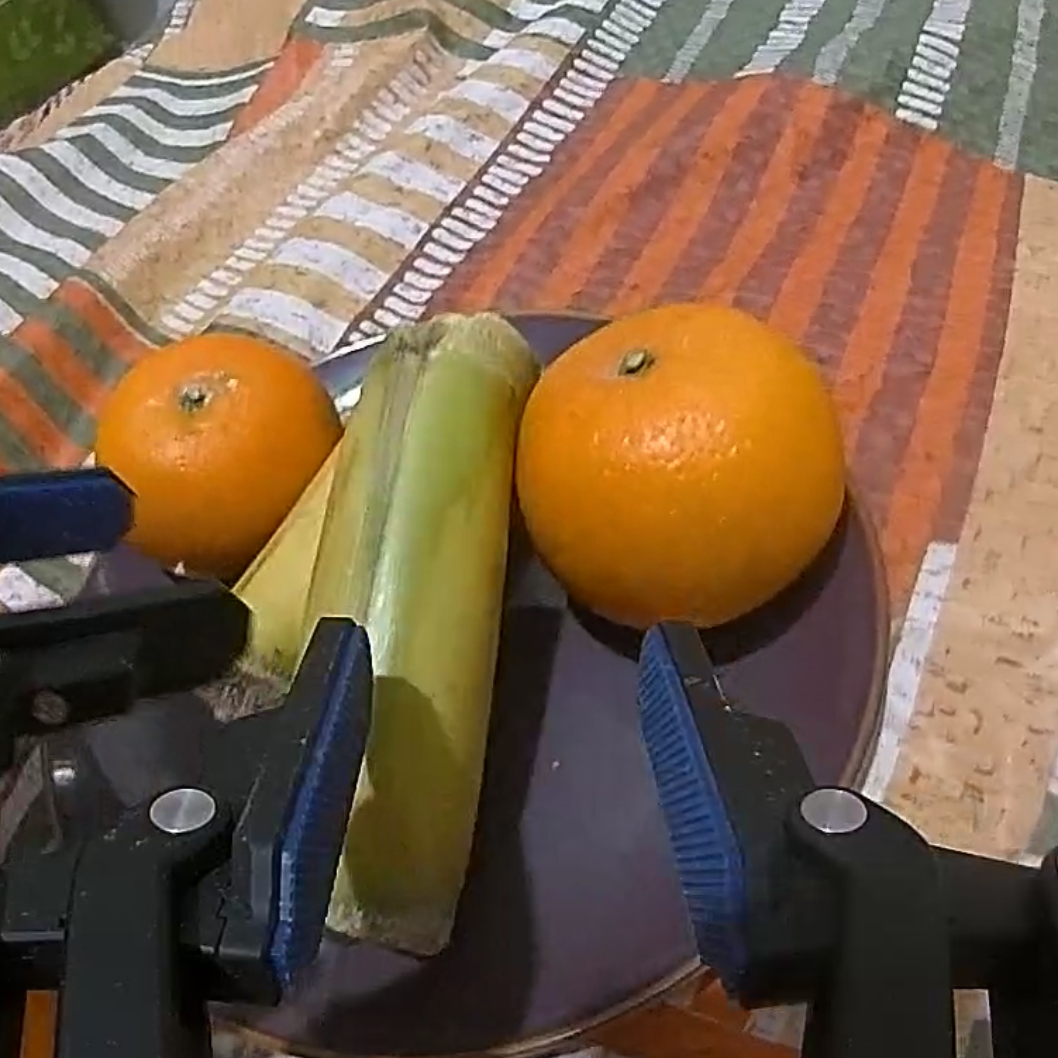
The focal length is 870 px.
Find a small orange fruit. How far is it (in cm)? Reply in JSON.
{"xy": [682, 440], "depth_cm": 14.9}
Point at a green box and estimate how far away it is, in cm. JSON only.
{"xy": [17, 27], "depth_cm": 123.9}
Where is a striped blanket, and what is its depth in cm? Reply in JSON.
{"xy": [910, 78], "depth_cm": 28.2}
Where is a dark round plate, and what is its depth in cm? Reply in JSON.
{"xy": [574, 917], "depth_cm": 13.8}
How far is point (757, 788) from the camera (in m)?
0.083
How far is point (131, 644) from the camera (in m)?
0.119
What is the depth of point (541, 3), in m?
0.393
